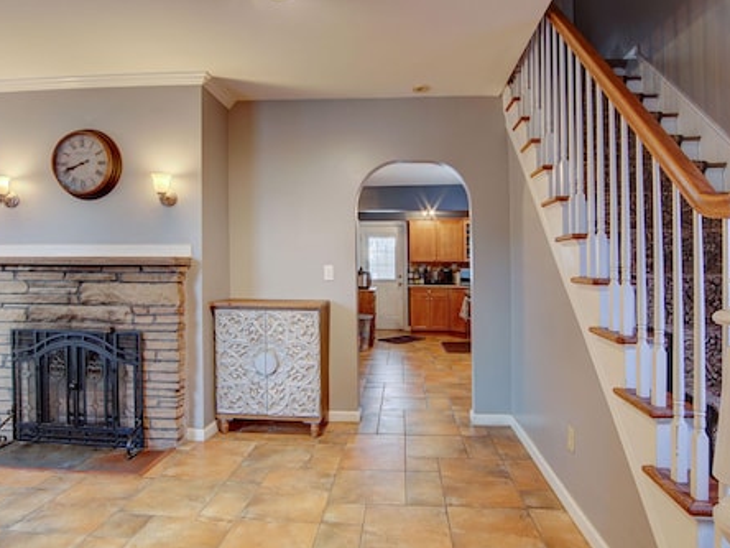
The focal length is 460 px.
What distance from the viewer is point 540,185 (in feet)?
9.00

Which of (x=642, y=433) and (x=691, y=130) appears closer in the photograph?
(x=642, y=433)

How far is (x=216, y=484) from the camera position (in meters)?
2.72

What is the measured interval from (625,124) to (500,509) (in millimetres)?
1926

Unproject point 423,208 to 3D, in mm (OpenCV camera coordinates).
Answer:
(1040, -1170, 8199)

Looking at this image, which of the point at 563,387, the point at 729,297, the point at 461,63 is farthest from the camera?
the point at 461,63

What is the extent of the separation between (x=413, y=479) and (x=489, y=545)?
696 millimetres

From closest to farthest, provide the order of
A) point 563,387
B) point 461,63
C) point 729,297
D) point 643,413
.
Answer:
1. point 729,297
2. point 643,413
3. point 563,387
4. point 461,63

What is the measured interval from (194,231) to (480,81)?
2.34 meters

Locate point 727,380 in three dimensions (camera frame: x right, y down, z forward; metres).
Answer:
(0.73, 0.22, 0.93)

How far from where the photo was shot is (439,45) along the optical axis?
2805 millimetres

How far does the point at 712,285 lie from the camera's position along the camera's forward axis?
6.37 feet

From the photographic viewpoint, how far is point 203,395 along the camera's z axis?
3.40 metres

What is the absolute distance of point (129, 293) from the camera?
325cm

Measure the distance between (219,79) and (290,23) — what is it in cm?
100

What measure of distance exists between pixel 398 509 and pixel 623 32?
3.89 metres

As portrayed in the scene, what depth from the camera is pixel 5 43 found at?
9.24ft

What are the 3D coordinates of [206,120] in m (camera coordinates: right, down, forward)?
(-1.15, -1.11, 3.38)

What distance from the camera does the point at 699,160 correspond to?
261 cm

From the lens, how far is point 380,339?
770 centimetres

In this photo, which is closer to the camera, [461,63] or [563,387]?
[563,387]

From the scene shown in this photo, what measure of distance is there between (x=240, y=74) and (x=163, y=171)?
0.88 metres
